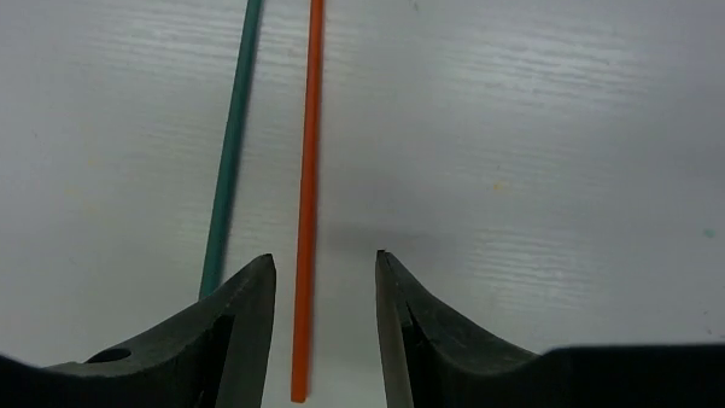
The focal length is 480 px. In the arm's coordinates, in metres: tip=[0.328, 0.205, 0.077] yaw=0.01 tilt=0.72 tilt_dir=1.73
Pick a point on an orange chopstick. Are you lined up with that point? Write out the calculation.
Orange chopstick: pixel (308, 202)
Going straight down, the gripper lands at: (345, 230)
Error right in the picture ≈ -0.015 m
Error up in the picture ≈ 0.013 m
Picture right, in the arm's axes = (cos(yaw), sin(yaw)) = (cos(0.01), sin(0.01)) = (1.000, 0.010)
Picture up, in the arm's axes = (-sin(yaw), cos(yaw)) = (-0.010, 1.000)
Move = error right × picture right + error up × picture up = -0.015 × (1.000, 0.010) + 0.013 × (-0.010, 1.000) = (-0.015, 0.013) m
New position = tip + move = (0.328, 0.205) + (-0.015, 0.013) = (0.313, 0.218) m
Distance to move = √((-0.015)² + 0.013²) = 0.01985 m
Lined up (within 0.02 m)? 0.01985 < 0.02, so yes
